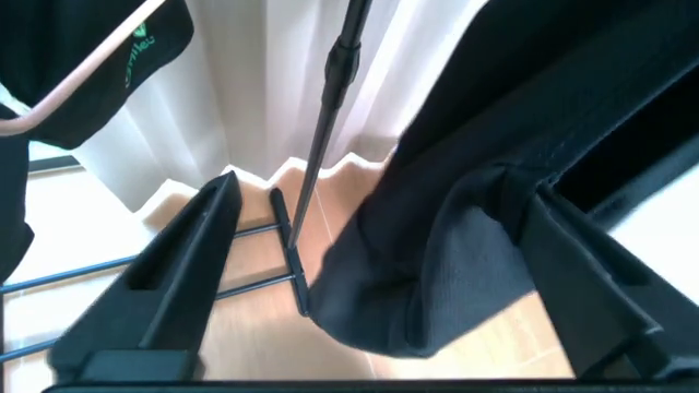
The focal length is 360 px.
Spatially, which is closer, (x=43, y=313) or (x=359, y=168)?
(x=43, y=313)

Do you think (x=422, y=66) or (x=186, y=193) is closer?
(x=422, y=66)

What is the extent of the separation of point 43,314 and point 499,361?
4.405 ft

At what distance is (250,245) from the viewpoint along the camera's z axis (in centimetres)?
112.8

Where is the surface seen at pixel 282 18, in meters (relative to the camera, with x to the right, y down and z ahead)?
(-0.112, -0.307, 0.618)

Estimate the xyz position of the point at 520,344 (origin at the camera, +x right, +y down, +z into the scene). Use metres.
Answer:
(0.585, 0.505, 1.194)

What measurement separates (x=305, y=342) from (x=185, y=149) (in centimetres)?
63.5

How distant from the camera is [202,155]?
0.949 meters

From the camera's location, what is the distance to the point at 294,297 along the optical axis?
109.1cm

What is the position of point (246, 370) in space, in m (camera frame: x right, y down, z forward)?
(-0.279, 0.488, 0.984)

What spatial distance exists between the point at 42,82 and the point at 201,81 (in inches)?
16.70

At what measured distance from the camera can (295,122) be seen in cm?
104.0

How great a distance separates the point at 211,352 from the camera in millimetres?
984

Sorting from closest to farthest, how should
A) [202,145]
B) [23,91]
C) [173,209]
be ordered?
[23,91], [202,145], [173,209]

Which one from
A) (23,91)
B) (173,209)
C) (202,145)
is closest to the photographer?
(23,91)

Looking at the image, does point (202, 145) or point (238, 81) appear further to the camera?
point (202, 145)

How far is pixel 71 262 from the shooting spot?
1.001 m

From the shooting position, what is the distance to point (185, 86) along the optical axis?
0.719m

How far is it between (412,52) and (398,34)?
0.069m

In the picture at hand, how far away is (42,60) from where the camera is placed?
1.132 feet

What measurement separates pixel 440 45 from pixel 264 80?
39.8 centimetres

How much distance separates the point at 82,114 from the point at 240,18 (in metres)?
0.296

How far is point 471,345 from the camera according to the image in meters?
1.156
